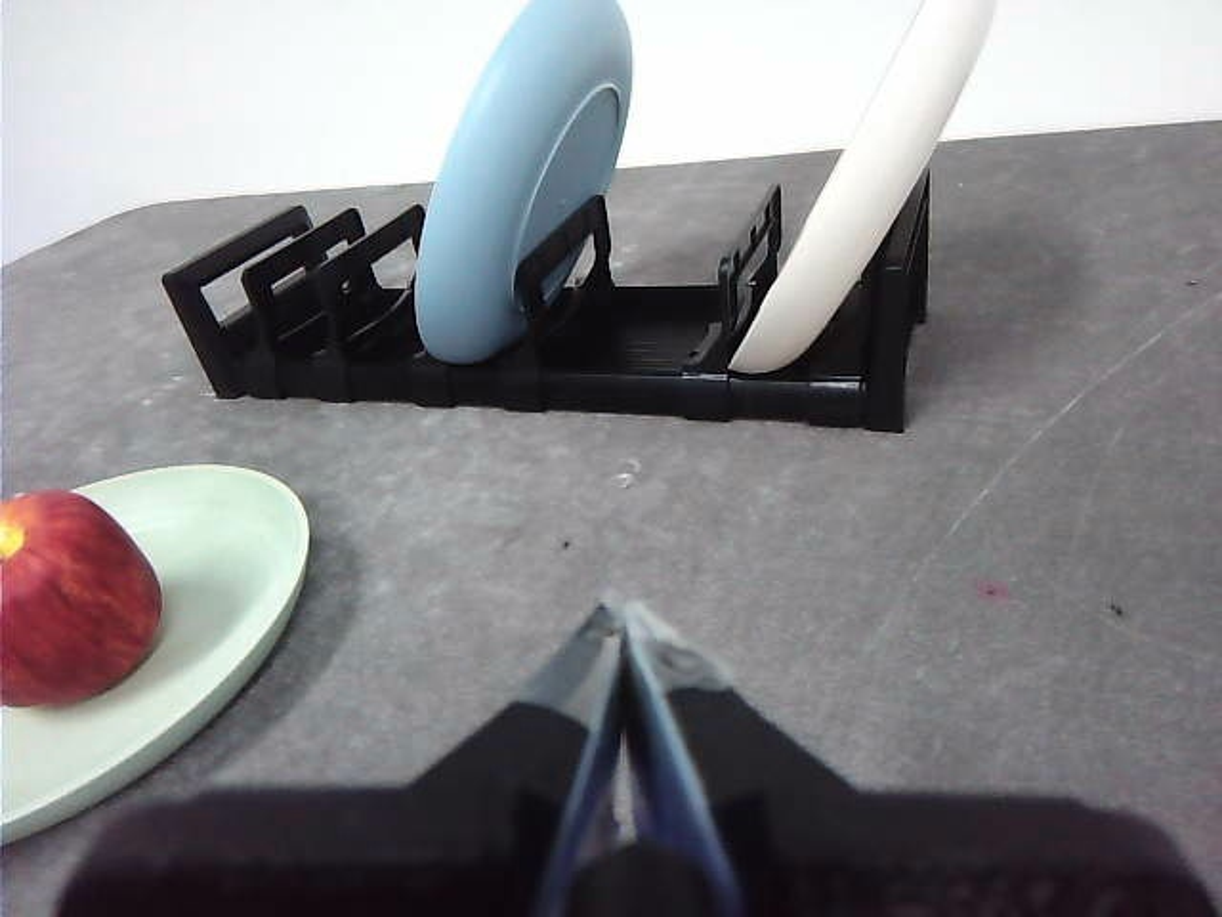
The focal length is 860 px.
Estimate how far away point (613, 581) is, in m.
0.327
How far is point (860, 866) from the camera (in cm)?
5.3
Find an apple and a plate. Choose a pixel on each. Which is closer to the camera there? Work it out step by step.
Apple: pixel (79, 583), depth ≈ 29.2 cm
Plate: pixel (222, 533), depth ≈ 38.8 cm
Depths: 29.2 < 38.8
Closer: apple
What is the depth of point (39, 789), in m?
0.288
